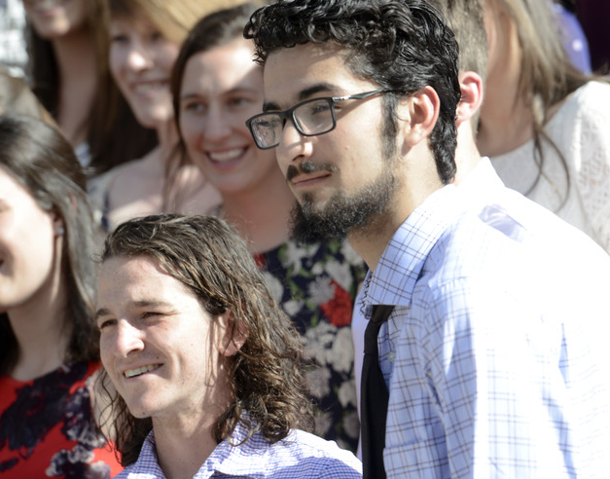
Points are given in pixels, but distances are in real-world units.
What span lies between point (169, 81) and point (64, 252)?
1.34 meters

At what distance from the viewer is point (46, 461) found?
581 cm

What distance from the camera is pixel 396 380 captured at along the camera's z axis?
368 centimetres

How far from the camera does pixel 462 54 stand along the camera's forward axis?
515cm

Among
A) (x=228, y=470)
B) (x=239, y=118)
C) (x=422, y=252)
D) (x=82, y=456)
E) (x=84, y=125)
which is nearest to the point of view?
(x=422, y=252)

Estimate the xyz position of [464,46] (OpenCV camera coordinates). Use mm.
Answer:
(341, -413, 5172)

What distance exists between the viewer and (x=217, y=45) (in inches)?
275

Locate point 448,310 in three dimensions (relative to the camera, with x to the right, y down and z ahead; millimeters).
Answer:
(207, 102, 3492)

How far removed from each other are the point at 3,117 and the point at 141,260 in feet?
6.53

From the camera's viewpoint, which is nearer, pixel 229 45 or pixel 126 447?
pixel 126 447

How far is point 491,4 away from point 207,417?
180 cm

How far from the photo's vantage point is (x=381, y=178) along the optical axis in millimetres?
3962

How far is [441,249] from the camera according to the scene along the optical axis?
3.75 metres

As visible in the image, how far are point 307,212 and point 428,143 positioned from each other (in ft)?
0.77

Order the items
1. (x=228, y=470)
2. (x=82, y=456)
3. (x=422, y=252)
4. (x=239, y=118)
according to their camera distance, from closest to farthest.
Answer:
1. (x=422, y=252)
2. (x=228, y=470)
3. (x=82, y=456)
4. (x=239, y=118)

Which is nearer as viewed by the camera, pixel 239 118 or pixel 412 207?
pixel 412 207

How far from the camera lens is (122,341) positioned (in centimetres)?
467

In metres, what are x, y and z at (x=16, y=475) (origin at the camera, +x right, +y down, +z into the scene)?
(-0.70, 0.57, 5.84)

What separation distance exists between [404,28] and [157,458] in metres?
1.19

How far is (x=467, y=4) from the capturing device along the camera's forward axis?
5380 millimetres

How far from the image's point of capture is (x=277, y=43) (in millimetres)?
4169

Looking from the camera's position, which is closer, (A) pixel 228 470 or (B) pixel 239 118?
(A) pixel 228 470

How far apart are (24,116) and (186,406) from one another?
2.22 m
